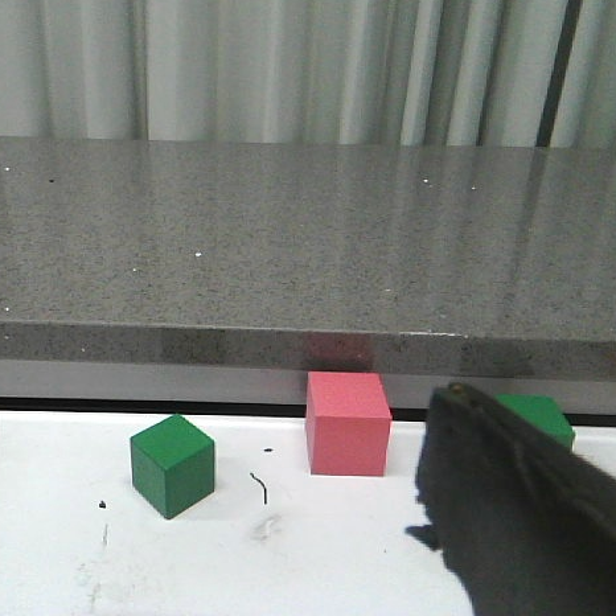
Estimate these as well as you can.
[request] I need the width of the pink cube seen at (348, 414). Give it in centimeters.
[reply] 6.7
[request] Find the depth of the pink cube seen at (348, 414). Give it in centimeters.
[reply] 50.8
